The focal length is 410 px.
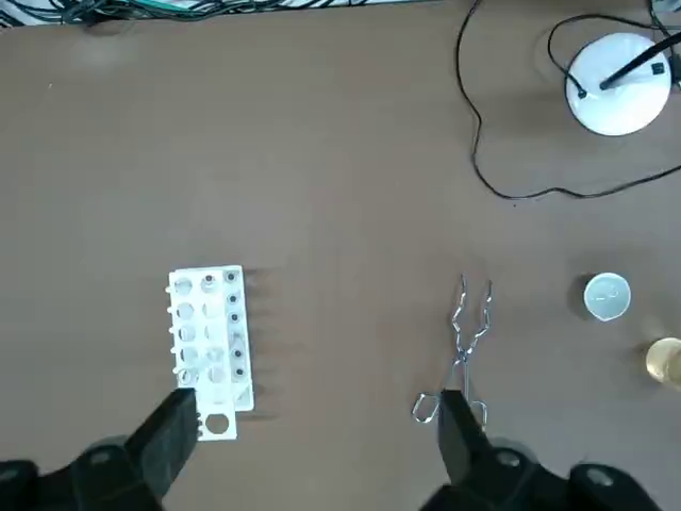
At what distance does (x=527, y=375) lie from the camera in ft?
2.012

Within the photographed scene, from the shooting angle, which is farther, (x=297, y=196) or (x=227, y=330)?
(x=297, y=196)

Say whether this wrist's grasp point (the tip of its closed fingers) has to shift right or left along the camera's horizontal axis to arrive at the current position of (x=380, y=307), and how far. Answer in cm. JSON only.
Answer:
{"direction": "right", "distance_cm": 6.5}

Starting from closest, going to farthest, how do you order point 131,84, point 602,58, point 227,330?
point 227,330
point 602,58
point 131,84

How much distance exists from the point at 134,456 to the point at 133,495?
0.105 ft

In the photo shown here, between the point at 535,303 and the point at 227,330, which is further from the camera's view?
the point at 535,303

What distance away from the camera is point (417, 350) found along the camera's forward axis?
61.6cm

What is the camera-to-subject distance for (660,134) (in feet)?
1.925

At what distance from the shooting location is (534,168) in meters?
0.595

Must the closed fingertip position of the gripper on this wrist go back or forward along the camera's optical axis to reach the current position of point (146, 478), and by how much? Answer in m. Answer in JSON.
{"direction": "back", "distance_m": 0.050}

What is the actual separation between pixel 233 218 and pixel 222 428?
292mm

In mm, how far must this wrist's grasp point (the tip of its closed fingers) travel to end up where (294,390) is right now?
496

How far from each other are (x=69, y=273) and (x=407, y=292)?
1.687 ft

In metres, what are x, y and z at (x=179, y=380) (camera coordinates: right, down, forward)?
(-0.211, 0.154, 0.531)

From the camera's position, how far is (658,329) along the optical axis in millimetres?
603

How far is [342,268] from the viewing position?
2.011 feet

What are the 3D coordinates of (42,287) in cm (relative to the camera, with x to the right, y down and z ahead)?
(-46.3, 4.1, 63.0)

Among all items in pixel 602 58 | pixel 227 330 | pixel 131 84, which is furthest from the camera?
pixel 131 84

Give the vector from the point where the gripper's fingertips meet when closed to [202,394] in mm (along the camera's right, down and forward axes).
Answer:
(-172, 121, 375)

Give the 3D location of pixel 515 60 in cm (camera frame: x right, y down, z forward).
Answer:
(24.8, -28.9, 58.7)

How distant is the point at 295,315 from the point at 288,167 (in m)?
0.219

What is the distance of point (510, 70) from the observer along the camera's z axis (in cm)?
58.9

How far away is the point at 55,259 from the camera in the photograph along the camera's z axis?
0.627 m

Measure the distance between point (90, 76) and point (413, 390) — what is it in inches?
26.48

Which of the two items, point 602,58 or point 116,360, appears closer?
point 602,58

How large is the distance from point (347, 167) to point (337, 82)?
0.124m

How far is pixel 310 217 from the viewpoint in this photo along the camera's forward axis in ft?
2.002
